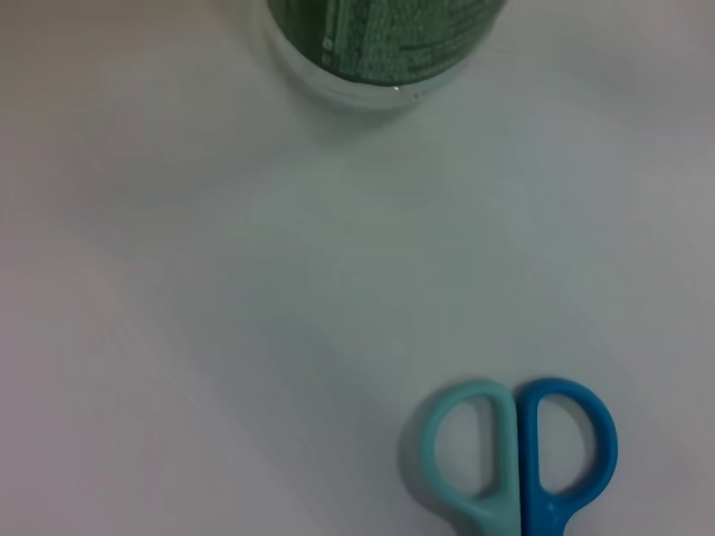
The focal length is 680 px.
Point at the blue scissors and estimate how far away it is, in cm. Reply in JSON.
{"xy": [532, 510], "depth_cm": 17.9}
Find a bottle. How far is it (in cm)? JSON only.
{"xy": [378, 55], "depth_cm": 14.3}
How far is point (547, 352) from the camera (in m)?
0.186
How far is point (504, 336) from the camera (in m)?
0.186
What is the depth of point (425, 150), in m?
0.189
